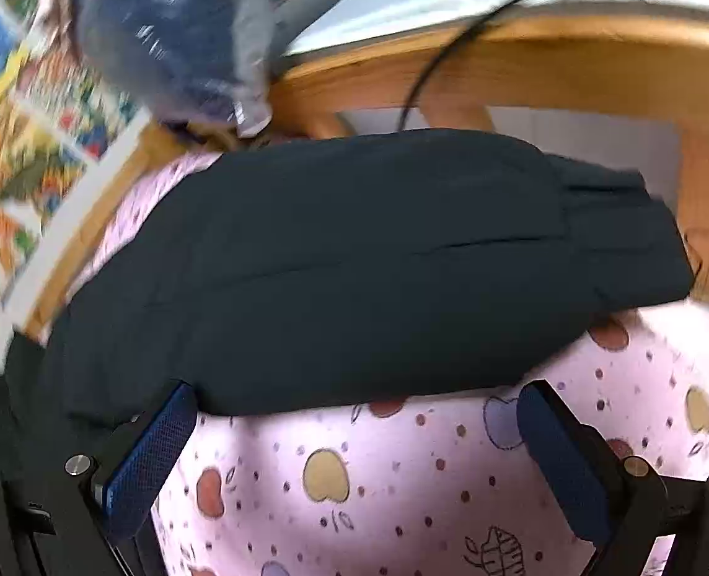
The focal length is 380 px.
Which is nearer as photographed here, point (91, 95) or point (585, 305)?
point (585, 305)

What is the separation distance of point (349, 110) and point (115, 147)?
3.006ft

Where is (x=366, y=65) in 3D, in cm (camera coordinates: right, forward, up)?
(0.8, 22.1, 14.5)

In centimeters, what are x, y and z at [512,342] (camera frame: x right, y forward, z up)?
(4.4, 10.0, -1.6)

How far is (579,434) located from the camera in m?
0.074

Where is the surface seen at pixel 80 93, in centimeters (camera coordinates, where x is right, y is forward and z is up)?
(-75.8, 75.3, 52.8)

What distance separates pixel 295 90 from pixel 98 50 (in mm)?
219

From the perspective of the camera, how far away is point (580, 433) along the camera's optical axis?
7.4 centimetres

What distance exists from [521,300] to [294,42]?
13.02 inches

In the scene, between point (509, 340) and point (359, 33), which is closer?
point (509, 340)

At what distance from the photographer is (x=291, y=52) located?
0.296 metres

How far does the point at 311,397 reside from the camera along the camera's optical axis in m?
0.115

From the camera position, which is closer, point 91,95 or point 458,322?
point 458,322

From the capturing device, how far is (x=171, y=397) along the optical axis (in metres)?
0.098

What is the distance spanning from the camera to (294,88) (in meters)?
0.292

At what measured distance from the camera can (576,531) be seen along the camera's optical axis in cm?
6.3

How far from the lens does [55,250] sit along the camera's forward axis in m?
0.834

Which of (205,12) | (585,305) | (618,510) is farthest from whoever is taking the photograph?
(205,12)

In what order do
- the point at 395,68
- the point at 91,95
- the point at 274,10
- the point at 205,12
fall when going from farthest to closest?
the point at 91,95 > the point at 274,10 > the point at 205,12 > the point at 395,68

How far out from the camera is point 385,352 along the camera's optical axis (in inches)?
4.25

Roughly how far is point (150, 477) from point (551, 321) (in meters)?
0.114

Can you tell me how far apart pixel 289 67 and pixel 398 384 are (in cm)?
29.3

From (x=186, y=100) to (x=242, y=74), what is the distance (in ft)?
0.202
